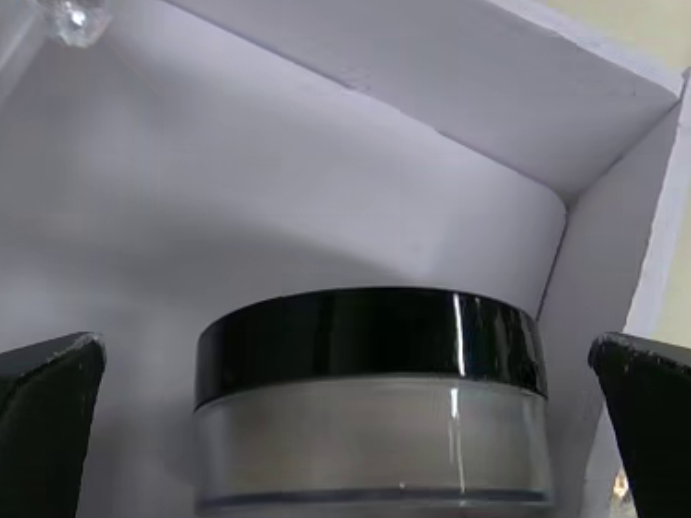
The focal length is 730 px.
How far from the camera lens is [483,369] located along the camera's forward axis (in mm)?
100

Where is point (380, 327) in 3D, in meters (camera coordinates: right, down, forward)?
(0.004, 0.009, 0.097)

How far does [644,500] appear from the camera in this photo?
89 millimetres

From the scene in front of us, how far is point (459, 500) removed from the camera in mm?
94

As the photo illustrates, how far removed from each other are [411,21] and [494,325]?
0.233ft

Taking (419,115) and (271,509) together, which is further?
(419,115)

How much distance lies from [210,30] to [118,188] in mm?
43

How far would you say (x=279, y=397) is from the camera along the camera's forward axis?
0.10 meters

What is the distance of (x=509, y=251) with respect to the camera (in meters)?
0.16

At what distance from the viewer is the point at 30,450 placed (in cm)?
7.1

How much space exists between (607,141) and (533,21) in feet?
0.10

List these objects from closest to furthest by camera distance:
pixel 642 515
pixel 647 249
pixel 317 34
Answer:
1. pixel 642 515
2. pixel 647 249
3. pixel 317 34

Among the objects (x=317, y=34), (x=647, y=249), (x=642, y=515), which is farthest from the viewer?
(x=317, y=34)

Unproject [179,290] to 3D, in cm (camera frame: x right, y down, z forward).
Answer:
(-3.5, 0.7, 15.1)

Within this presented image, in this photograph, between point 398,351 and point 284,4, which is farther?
point 284,4

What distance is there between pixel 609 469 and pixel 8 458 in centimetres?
8.1

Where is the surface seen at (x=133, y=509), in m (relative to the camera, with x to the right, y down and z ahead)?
(-0.038, 0.045, 0.125)

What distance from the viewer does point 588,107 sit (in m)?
0.15

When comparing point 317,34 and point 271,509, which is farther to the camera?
point 317,34

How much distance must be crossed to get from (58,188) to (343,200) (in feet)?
0.20

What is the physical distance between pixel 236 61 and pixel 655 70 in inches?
3.40

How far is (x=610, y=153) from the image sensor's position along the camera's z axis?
155mm

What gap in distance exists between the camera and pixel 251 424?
0.324 feet
